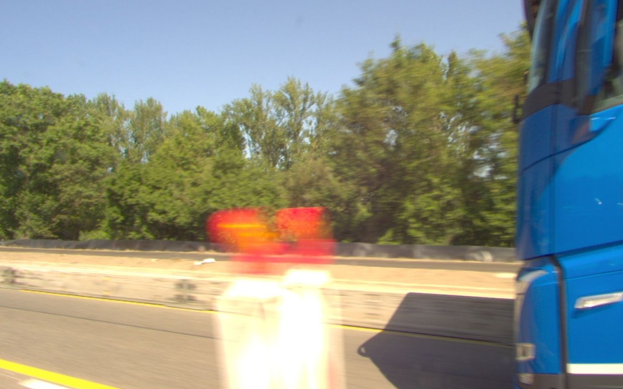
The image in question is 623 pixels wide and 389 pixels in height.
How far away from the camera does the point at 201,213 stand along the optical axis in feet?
70.2

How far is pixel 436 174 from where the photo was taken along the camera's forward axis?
16950mm

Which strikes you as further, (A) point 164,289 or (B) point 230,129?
(B) point 230,129

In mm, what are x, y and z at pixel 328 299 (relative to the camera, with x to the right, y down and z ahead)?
(255, 1509, 6578)

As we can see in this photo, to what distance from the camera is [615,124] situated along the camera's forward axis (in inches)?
90.7

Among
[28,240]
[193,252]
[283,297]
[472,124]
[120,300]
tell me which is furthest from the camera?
[28,240]

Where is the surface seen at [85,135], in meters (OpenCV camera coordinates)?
(-15.03, -3.71, 31.20)

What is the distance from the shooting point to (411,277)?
35.2 ft

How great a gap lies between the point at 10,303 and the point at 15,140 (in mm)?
25041

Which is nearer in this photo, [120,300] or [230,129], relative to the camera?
[120,300]

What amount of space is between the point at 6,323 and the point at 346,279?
6968mm

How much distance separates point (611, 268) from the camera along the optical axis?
232cm

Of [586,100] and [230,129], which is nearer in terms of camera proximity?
[586,100]

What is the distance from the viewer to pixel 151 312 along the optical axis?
7894mm

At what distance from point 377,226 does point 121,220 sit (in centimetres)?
1415

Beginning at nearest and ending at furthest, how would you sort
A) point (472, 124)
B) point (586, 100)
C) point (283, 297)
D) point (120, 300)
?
point (586, 100) → point (283, 297) → point (120, 300) → point (472, 124)

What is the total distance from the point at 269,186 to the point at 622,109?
817 inches

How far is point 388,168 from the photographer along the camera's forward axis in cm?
1911

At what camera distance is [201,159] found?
3084 centimetres

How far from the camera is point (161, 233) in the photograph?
25.9 m

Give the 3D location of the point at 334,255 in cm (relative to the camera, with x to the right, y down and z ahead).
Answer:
(90, 231, 1724)

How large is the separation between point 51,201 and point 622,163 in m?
34.1

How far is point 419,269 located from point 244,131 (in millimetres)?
60083
